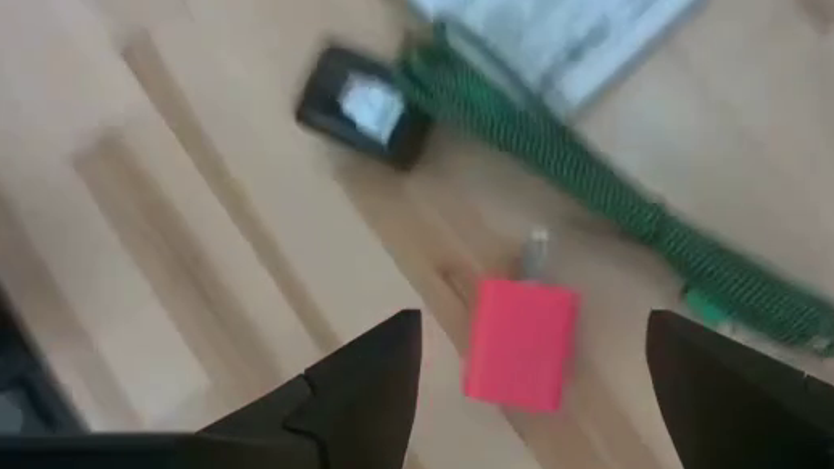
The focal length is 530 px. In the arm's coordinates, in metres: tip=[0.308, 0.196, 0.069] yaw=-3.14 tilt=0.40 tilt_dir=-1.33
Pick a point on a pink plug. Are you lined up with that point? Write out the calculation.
Pink plug: at (525, 315)
Spot straight below the gripper: (538, 302)
Offset right in the image ~ -0.004 m
Offset up in the image ~ -0.004 m
Image right, in the arm's axes = (cos(yaw), sin(yaw)) = (cos(-3.14), sin(-3.14)) = (-1.000, -0.002)
Image up, in the arm's axes = (-sin(yaw), cos(yaw)) = (0.002, -1.000)
Move = offset right * image right + offset up * image up = -0.004 * (-1.000, -0.002) + (-0.004) * (0.002, -1.000) = (0.004, 0.004) m
New position = tip + move = (0.308, 0.196) + (0.004, 0.004) = (0.312, 0.200) m
Distance to move = sqrt(0.004**2 + 0.004**2) = 0.006 m
Lined up (within 0.02 m)? 0.006 < 0.02, so yes
